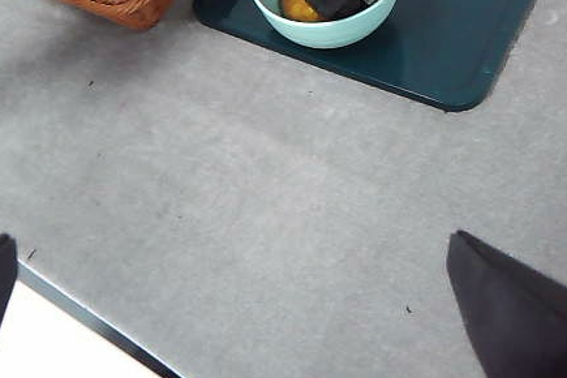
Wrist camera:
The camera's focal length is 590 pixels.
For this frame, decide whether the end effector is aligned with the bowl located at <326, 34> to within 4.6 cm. no
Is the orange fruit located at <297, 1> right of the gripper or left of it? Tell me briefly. The orange fruit located at <297, 1>? right.
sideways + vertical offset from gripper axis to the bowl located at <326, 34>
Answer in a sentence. Shift 7.1 cm to the right and 3.5 cm down.
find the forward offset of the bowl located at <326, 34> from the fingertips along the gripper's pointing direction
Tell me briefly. 33.1 cm from the fingertips.
